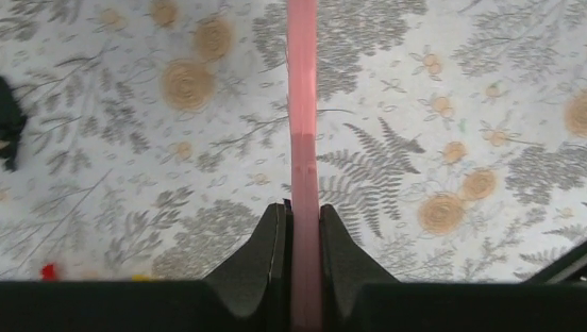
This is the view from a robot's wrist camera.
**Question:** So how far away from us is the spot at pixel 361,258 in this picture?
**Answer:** about 9.6 cm

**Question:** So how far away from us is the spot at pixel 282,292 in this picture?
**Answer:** about 7.7 cm

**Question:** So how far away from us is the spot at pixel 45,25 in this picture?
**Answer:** about 32.9 cm

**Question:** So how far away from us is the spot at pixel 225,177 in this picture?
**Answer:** about 37.7 cm

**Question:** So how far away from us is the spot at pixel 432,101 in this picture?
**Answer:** about 35.9 cm

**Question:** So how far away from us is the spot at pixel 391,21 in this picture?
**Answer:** about 33.6 cm

